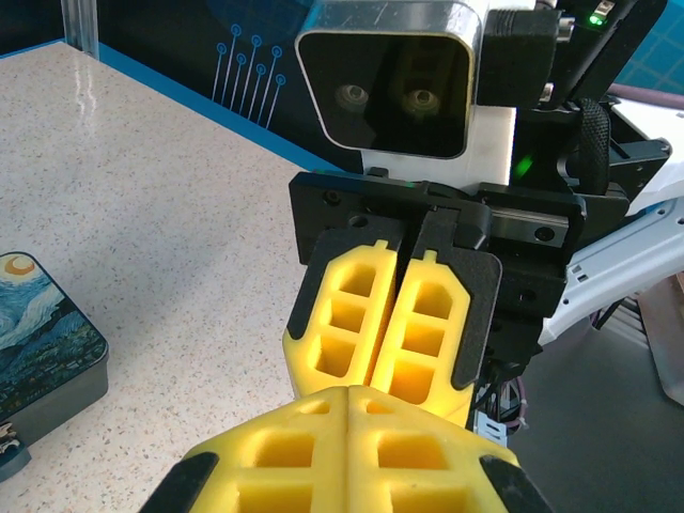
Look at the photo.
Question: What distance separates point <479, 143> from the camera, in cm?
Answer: Estimated at 12.7 centimetres.

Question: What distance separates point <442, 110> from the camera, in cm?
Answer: Estimated at 10.7 centimetres.

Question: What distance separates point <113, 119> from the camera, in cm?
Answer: Estimated at 61.3 centimetres.

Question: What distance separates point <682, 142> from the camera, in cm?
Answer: Estimated at 24.3 centimetres.

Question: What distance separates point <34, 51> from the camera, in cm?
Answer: Estimated at 65.0 centimetres.

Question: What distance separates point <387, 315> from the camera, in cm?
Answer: Estimated at 12.1 centimetres.

